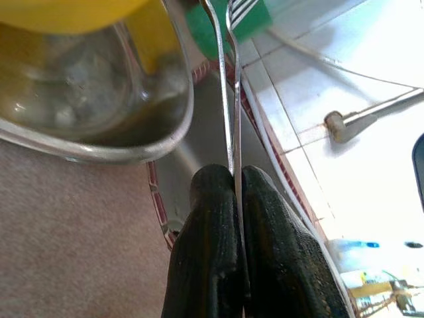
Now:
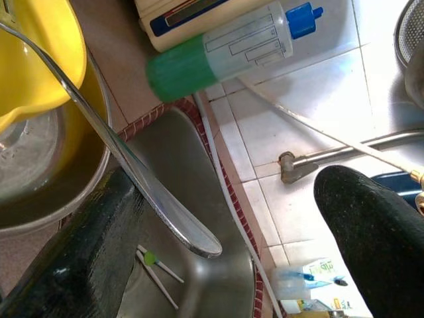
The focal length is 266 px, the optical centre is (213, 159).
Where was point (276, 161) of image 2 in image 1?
[321, 124]
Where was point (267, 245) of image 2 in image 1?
[318, 218]
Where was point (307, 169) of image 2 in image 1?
[363, 123]
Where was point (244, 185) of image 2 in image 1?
[287, 155]
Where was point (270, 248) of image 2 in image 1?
[321, 221]
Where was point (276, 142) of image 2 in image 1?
[320, 102]
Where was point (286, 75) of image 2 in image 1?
[328, 23]
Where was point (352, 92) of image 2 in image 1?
[407, 30]
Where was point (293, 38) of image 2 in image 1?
out of view
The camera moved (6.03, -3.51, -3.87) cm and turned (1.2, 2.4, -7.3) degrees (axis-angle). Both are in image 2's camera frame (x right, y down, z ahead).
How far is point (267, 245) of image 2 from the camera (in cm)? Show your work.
Match in image 1: (318, 218)
Lens distortion: small
Without the rotation = (318, 218) rotated by (-1.2, -2.4, 7.3) degrees = (297, 235)
Shift in x = 297 - 267 = 30 px
Pixels from centre = 297 - 213 = 84 px
Depth = (focal length * move right - pixels from centre * move ahead) / shift = (266 * 6.03 - 84 * (-3.87)) / 30 = (1603.98 - (-325.08)) / 30 = 1929.06 / 30 = 64.3 cm
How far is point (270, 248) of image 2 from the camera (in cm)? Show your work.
Match in image 1: (321, 221)
Lens distortion: small
Without the rotation = (321, 221) rotated by (-1.2, -2.4, 7.3) degrees = (300, 238)
Shift in x = 300 - 270 = 30 px
Pixels from centre = 300 - 213 = 87 px
Depth = (focal length * move right - pixels from centre * move ahead) / shift = (266 * 6.03 - 87 * (-3.87)) / 30 = (1603.98 - (-336.69)) / 30 = 1940.67 / 30 = 64.7 cm
